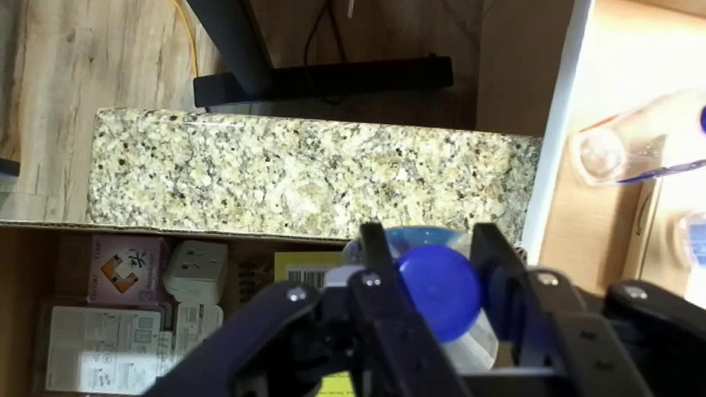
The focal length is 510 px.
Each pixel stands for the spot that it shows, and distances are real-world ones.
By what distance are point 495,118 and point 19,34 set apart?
4.145 feet

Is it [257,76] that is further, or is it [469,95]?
[469,95]

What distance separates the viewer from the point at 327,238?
493 mm

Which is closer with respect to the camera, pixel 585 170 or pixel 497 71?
pixel 585 170

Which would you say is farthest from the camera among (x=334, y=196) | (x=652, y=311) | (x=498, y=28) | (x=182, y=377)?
(x=498, y=28)

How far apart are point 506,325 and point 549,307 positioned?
0.083 ft

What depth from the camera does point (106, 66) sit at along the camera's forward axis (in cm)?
138.3

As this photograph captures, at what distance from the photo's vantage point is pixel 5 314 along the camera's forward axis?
430mm

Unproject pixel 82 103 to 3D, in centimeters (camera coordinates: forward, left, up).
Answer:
(137.4, 72.8, 25.6)

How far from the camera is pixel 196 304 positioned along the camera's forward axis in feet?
1.594

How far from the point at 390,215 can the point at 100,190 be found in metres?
0.294

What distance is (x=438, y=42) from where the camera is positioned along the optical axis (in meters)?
1.415

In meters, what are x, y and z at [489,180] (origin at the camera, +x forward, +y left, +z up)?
(0.536, -0.141, 0.018)

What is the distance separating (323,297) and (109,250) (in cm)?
38.9

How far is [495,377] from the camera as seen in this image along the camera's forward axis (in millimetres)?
96

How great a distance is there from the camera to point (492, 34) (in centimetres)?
129.3

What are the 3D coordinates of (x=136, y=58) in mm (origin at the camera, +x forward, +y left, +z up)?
(1388, 585, 378)

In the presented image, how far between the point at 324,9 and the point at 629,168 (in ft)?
3.626

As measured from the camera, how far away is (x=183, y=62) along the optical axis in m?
1.392

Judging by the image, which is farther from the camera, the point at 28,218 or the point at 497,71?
the point at 28,218

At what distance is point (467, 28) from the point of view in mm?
1420

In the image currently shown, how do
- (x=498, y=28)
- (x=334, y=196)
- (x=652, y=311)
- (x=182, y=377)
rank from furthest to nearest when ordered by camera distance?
(x=498, y=28) → (x=334, y=196) → (x=652, y=311) → (x=182, y=377)

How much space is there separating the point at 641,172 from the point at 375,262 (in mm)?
414
